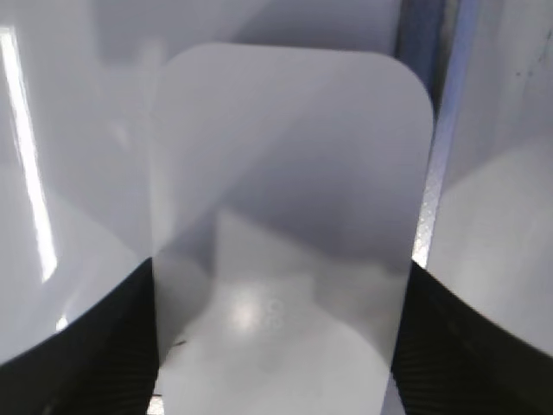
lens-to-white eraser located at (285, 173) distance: 9.4 cm
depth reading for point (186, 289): 10.2 cm
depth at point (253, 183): 9.5 cm
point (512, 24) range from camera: 11.5 cm
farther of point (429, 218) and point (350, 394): Point (429, 218)
